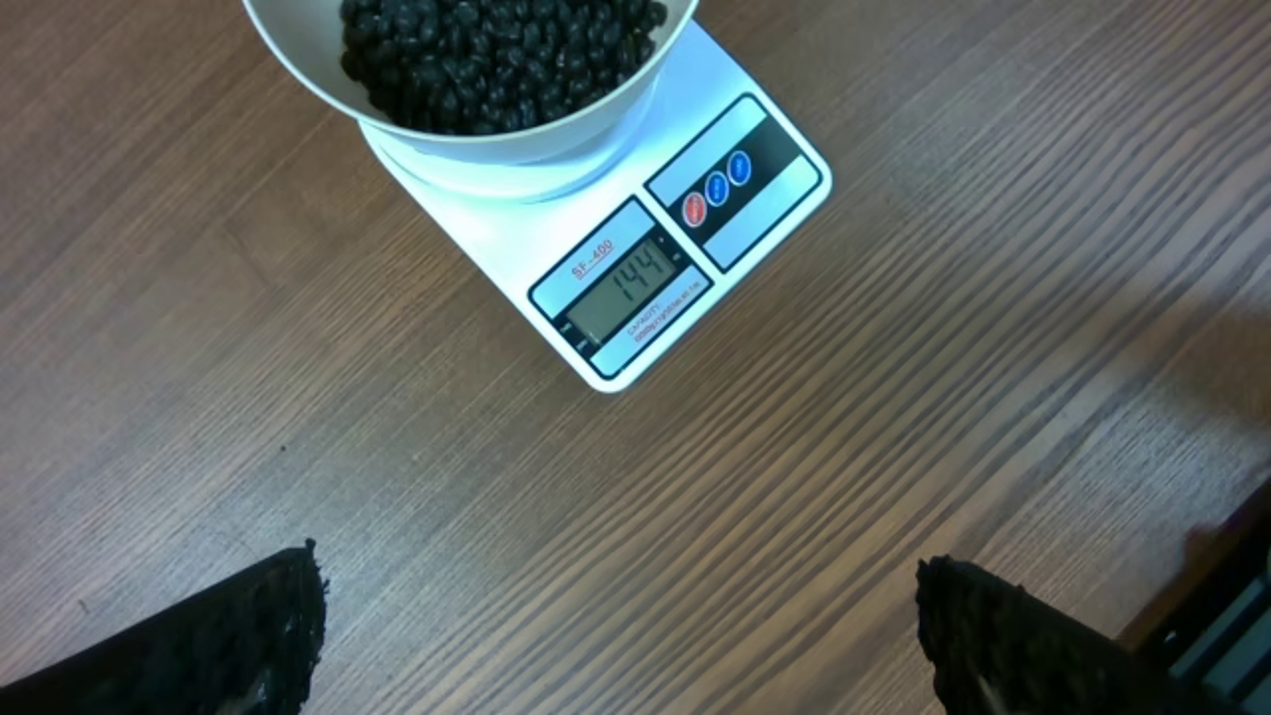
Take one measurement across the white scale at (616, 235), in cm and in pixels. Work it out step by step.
Real size ~ 15.0 cm
Opposite edges: (483, 269), (720, 48)
Apparent size = sqrt((720 - 483)**2 + (269 - 48)**2) = 324 px
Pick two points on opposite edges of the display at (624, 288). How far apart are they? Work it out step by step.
Real size ~ 5.2 cm
Opposite edges: (580, 330), (662, 253)
Apparent size = sqrt((662 - 580)**2 + (330 - 253)**2) = 112 px
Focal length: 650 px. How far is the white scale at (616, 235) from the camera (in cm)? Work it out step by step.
Distance from the camera = focal length * real size / apparent size = 650 * 15.0 / 324 = 30.1 cm
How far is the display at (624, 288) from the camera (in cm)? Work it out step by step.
Distance from the camera = focal length * real size / apparent size = 650 * 5.2 / 112 = 30.2 cm
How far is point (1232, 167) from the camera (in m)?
0.324
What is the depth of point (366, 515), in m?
0.302
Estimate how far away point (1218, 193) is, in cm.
32.3
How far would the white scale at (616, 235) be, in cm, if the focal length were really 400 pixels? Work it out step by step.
Distance from the camera = focal length * real size / apparent size = 400 * 15.0 / 324 = 18.5 cm
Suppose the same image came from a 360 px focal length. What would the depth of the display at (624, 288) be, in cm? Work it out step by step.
Distance from the camera = focal length * real size / apparent size = 360 * 5.2 / 112 = 16.7 cm
